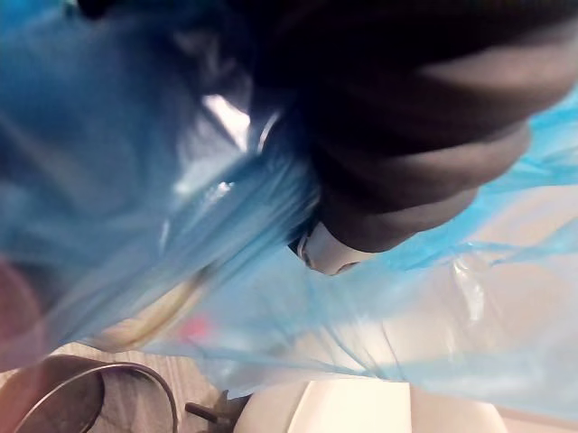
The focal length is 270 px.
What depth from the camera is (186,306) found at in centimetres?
11.6

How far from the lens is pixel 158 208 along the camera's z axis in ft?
0.248

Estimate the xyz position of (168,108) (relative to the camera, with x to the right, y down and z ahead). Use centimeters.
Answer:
(-3.1, -2.9, 6.7)

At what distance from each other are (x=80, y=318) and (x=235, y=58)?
9.3 cm

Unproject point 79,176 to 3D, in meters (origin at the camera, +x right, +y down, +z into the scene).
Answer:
(-0.053, -0.012, 0.067)

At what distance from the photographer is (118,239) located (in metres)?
0.077

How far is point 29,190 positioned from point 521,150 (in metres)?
0.120

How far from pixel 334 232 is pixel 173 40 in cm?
6.3

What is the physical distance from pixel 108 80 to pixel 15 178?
0.100 feet

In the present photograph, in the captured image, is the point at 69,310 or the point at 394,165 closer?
the point at 394,165

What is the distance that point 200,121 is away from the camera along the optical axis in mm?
70

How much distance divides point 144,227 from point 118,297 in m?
0.033

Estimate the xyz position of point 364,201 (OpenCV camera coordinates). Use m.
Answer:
(0.018, -0.006, 0.073)

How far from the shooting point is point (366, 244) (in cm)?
8.0

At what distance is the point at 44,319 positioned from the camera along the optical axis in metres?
0.080

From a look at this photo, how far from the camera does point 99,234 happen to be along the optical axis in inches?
2.91

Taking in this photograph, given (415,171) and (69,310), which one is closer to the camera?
(415,171)

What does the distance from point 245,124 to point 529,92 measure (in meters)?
0.061

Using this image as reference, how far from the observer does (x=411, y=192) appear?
2.58 inches

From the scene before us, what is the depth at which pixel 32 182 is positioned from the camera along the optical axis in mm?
63
